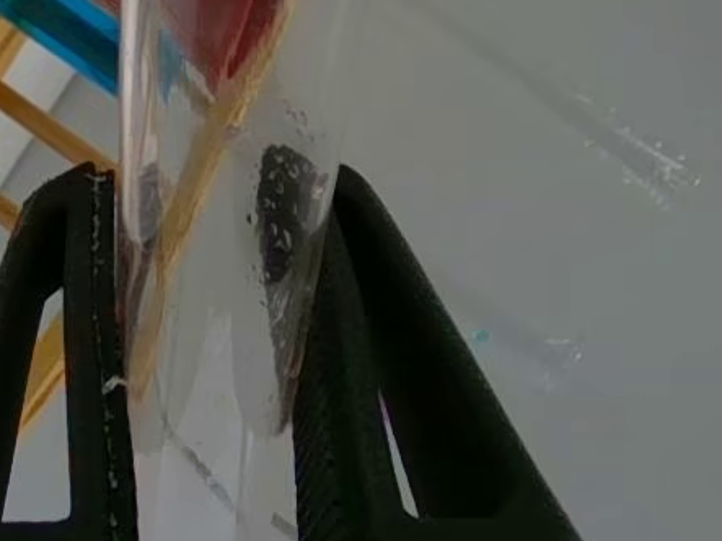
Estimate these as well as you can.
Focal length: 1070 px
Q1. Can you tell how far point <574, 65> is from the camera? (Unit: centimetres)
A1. 49.3 centimetres

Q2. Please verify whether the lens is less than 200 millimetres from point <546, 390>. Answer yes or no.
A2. no

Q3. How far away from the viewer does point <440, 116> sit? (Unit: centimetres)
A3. 49.1 centimetres

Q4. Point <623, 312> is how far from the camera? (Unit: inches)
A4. 19.9 inches

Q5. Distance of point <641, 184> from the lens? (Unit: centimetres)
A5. 50.0 centimetres

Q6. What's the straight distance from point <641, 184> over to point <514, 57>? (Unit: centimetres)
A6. 7.8 centimetres

